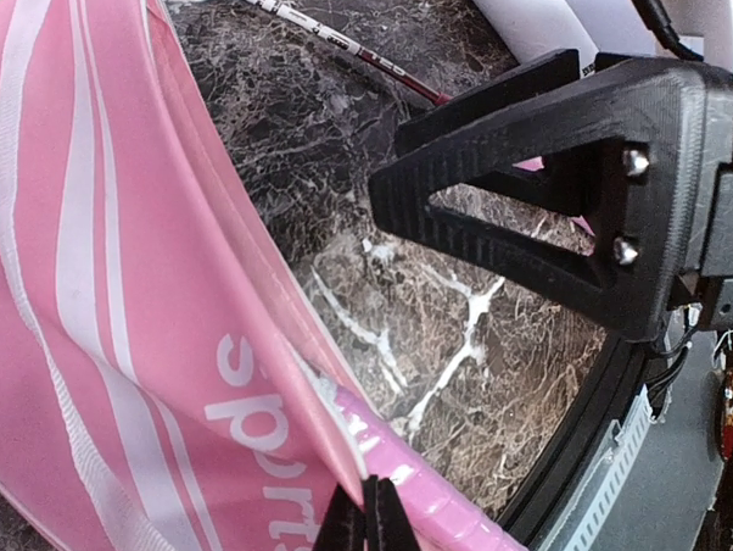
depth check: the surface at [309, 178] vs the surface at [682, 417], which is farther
surface at [682, 417]
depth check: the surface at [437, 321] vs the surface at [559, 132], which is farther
surface at [437, 321]
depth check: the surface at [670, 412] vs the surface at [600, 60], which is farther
surface at [670, 412]
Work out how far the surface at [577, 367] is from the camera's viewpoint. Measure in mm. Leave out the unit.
274
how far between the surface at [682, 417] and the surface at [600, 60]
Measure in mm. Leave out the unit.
490
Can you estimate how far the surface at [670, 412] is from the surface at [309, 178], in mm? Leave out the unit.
457
